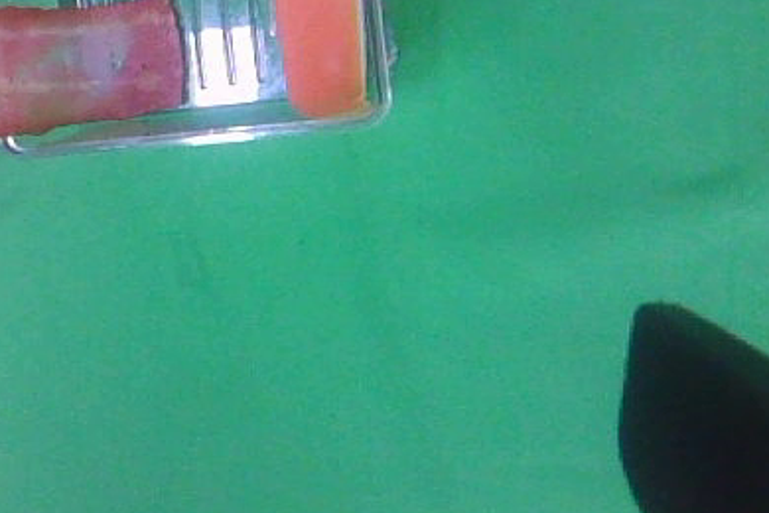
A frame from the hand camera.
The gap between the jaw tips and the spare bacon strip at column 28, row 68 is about 0.23 m.
